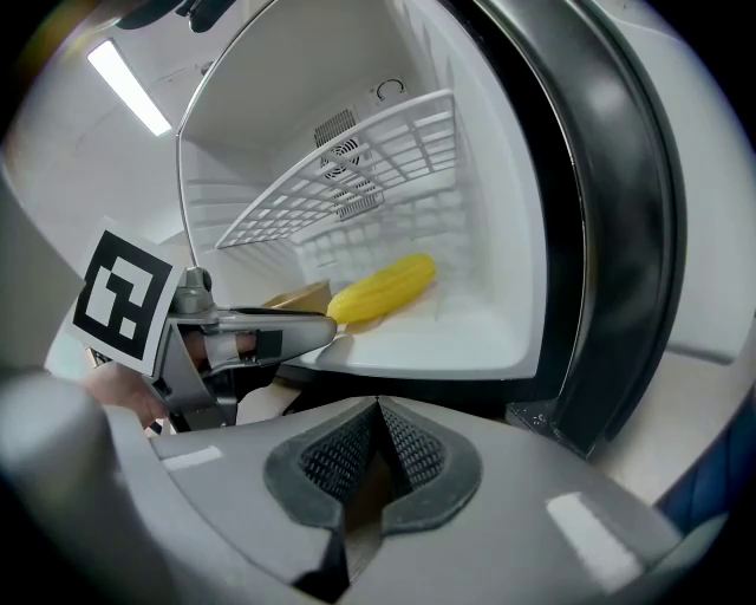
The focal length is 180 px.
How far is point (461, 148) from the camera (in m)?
0.128
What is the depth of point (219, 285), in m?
0.236
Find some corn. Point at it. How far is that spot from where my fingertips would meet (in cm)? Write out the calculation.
Where the fingertips would meet: pixel (366, 387), depth: about 10.7 cm
Corn: pixel (390, 288), depth: about 19.1 cm
Ahead = object depth - fingertip depth = 19.1 - 10.7 = 8.4 cm
Right of the fingertips: about 2.0 cm
Down from the fingertips: about -6.9 cm
Straight-line distance = sqrt(ahead^2 + right^2 + down^2) = sqrt(8.4^2 + 2.0^2 + (-6.9)^2) = 11.1 cm
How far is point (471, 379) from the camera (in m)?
0.100
